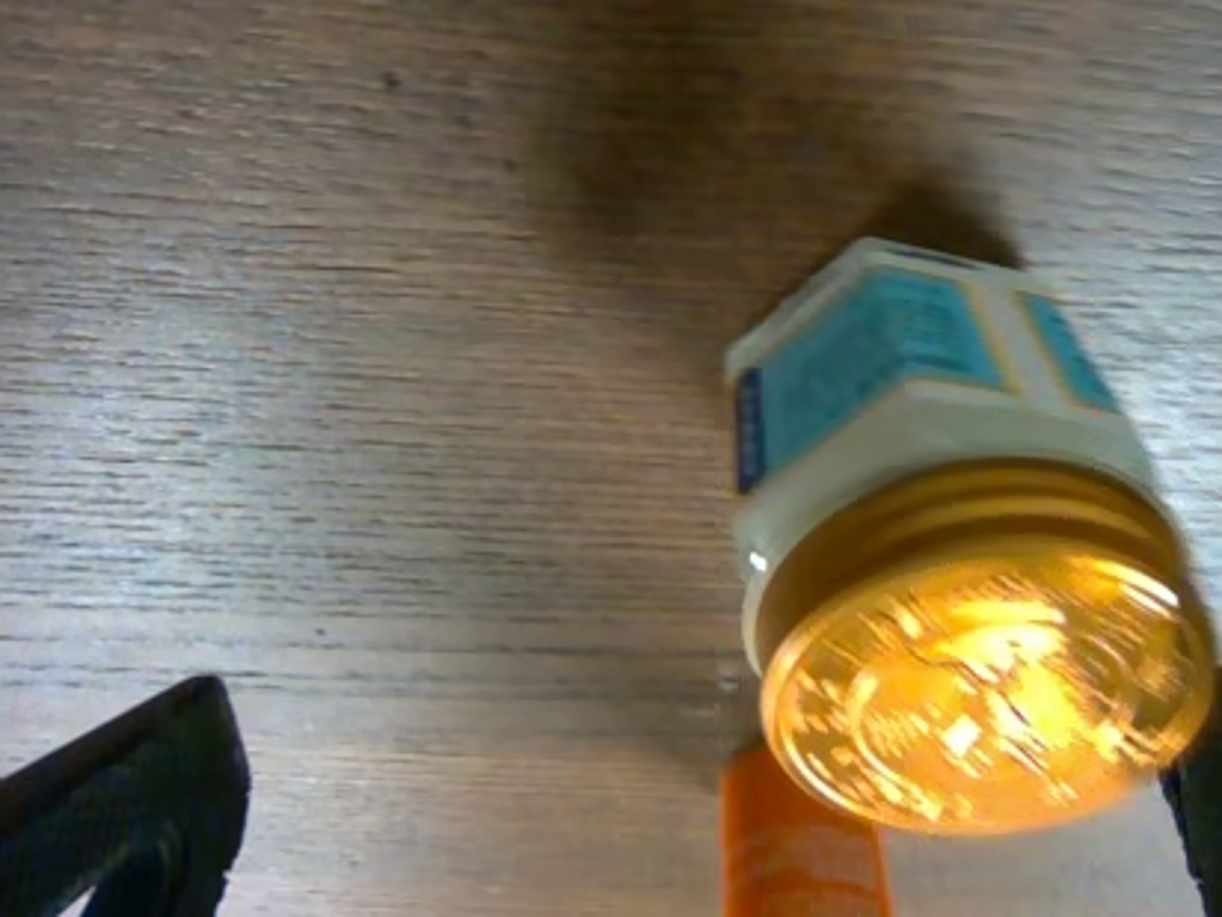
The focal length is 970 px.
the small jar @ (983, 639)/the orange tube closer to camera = The small jar.
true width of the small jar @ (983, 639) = 4 centimeters.
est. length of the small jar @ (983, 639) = 6 centimeters.
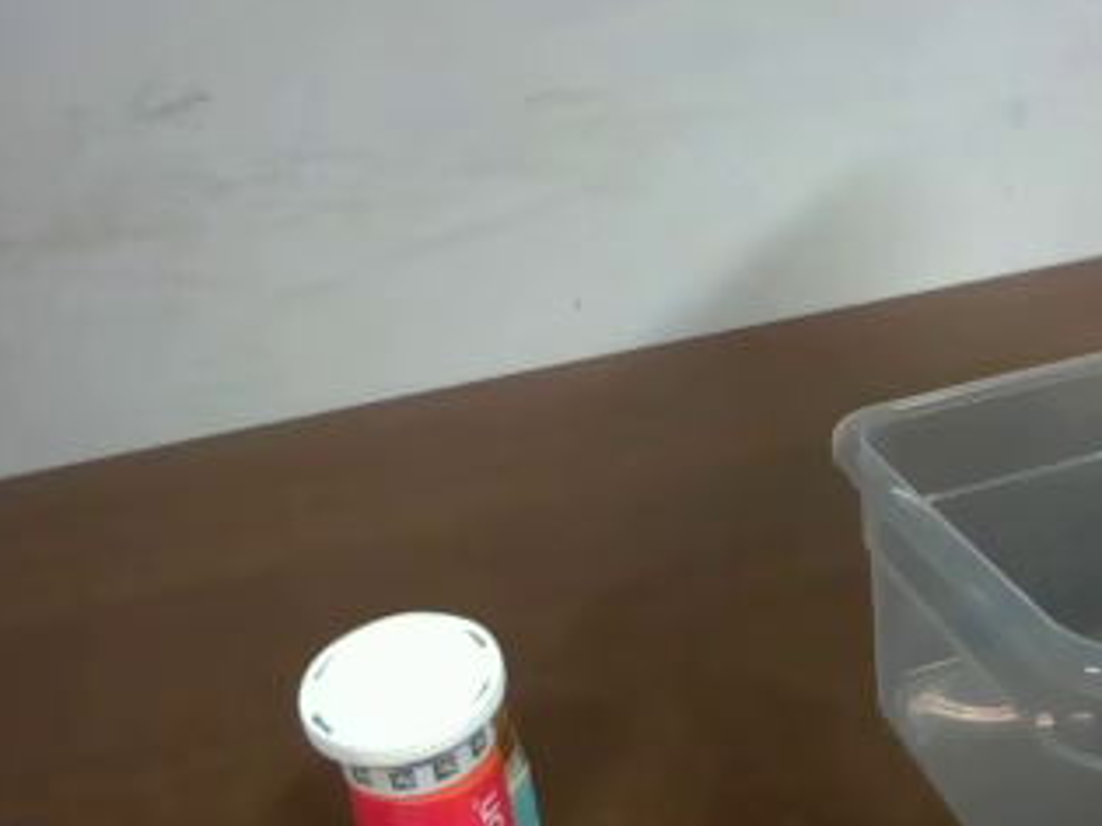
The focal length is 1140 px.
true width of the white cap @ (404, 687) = 3 centimeters.
